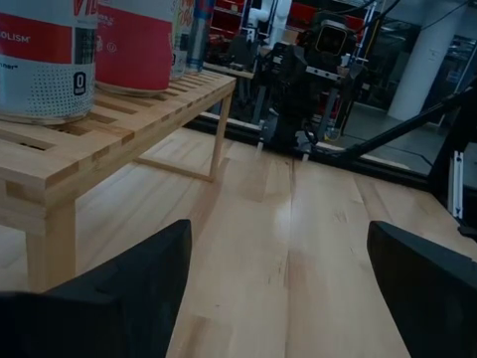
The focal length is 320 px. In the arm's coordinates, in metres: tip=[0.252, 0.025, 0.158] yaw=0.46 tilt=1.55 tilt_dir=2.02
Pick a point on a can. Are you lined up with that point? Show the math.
Can: at (25, 40)
Where the gripper would land if lowered straight down: below the picture
Offset right in the picture ~ -0.122 m
Offset up in the picture ~ 0.056 m
Picture right, in the arm's axes = (cos(yaw), sin(yaw)) = (cos(0.46), sin(0.46)) = (0.896, 0.444)
Picture up, in the arm's axes = (-sin(yaw), cos(yaw)) = (-0.444, 0.896)
Move = offset right * picture right + offset up * picture up = -0.122 * (0.896, 0.444) + 0.056 * (-0.444, 0.896) = (-0.134, -0.004) m
New position = tip + move = (0.252, 0.025) + (-0.134, -0.004) = (0.118, 0.021) m
Distance to move = sqrt((-0.134)**2 + (-0.004)**2) = 0.134 m
Lined up (within 0.02 m)? 0.134 >= 0.02, so no
